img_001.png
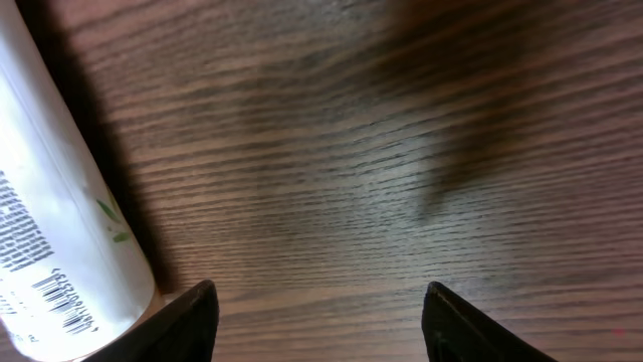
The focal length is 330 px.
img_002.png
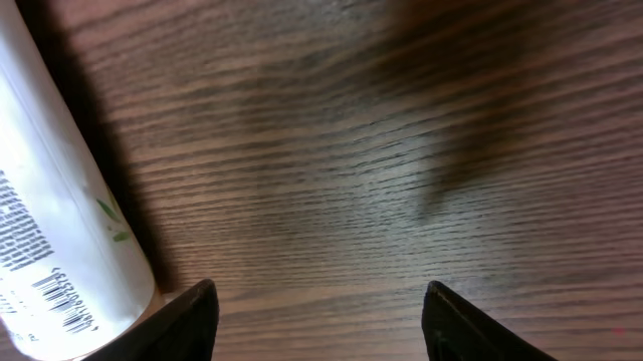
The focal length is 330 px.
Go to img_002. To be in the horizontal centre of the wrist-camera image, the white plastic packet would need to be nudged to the right.
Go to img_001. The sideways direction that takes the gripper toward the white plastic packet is left.
